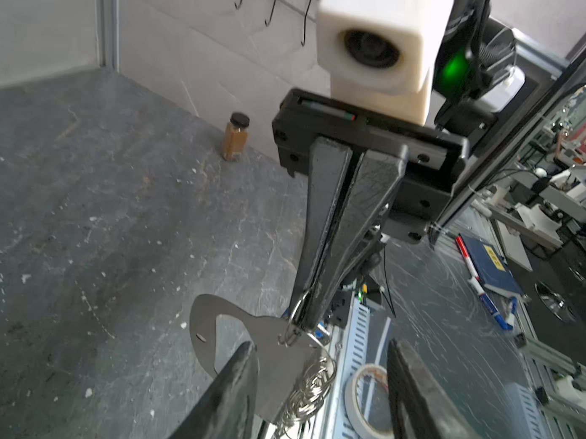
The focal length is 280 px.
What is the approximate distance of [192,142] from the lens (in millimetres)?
702

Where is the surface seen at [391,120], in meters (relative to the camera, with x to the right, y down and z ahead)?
(0.051, -0.048, 0.138)

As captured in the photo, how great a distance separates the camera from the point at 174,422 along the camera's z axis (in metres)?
0.36

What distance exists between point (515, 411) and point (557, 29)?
0.69 m

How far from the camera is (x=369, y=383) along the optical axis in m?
0.46

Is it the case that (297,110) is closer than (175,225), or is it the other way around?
(297,110)

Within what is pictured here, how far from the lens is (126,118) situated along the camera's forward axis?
2.223 ft

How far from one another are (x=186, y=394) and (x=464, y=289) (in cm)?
64.8

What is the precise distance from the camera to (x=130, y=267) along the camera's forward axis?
18.15 inches

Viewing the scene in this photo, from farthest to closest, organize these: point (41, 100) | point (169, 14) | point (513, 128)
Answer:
1. point (169, 14)
2. point (41, 100)
3. point (513, 128)

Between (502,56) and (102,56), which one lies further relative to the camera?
(102,56)

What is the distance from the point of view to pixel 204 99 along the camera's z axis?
81.7 cm

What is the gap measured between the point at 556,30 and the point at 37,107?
3.403ft

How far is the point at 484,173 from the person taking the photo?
638 mm

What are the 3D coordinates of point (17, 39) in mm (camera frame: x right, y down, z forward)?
(-558, -347, 615)

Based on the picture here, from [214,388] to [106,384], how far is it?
374mm

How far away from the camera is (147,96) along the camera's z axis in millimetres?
755

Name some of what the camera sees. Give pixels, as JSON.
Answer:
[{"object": "rings", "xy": [315, 386]}]
